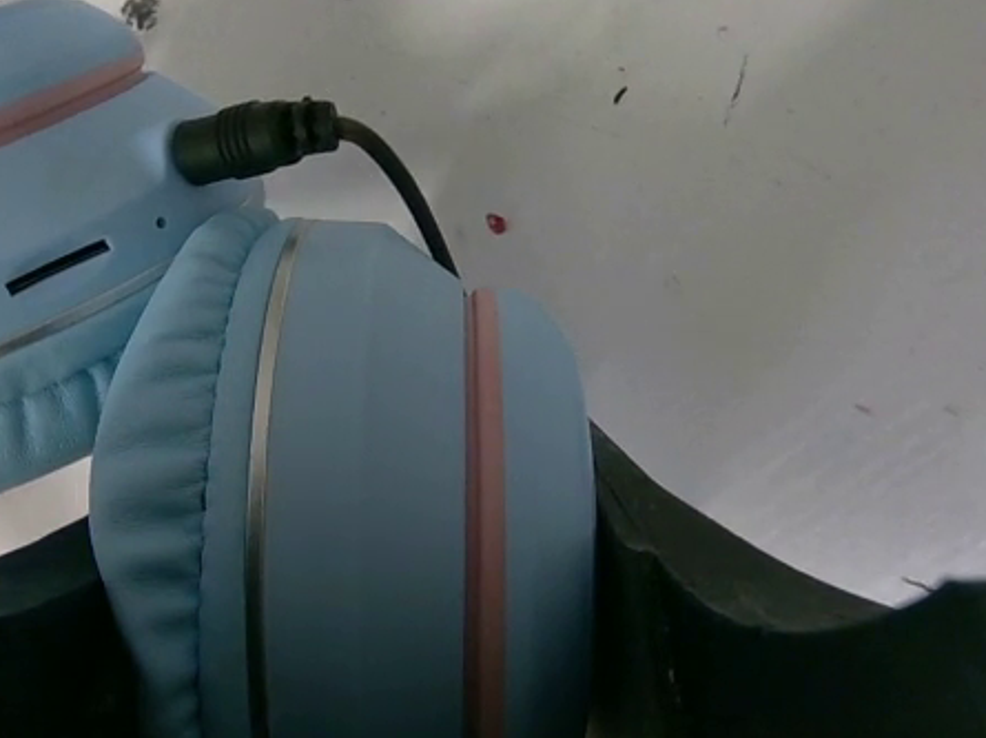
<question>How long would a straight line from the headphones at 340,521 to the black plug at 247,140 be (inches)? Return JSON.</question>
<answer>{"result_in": 2.2}</answer>
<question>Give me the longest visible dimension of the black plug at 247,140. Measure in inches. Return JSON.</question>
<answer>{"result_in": 0.9}</answer>
